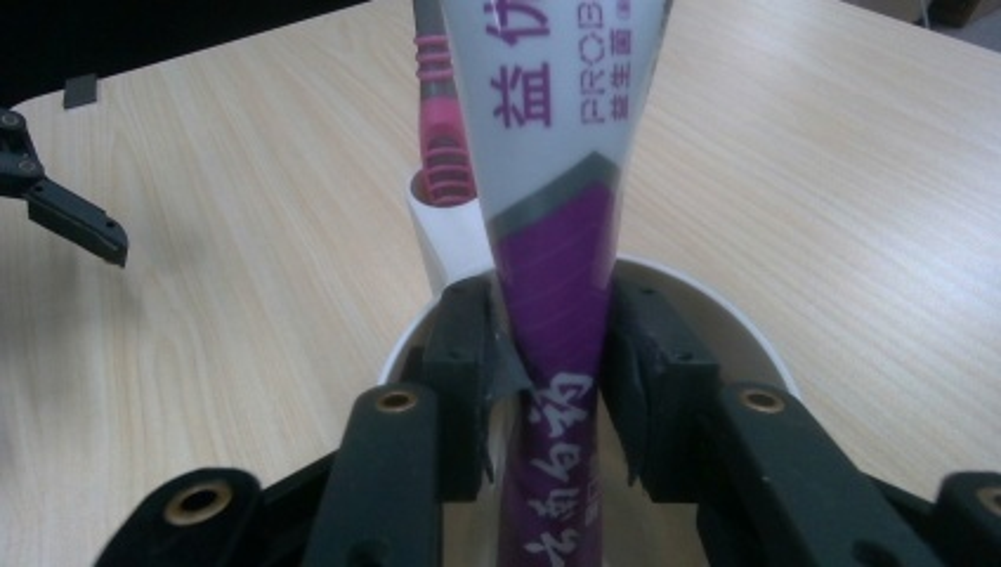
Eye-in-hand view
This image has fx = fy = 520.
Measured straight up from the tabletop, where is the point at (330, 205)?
0.0 cm.
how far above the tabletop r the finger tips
9.0 cm.
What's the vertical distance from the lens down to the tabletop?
18.1 cm.
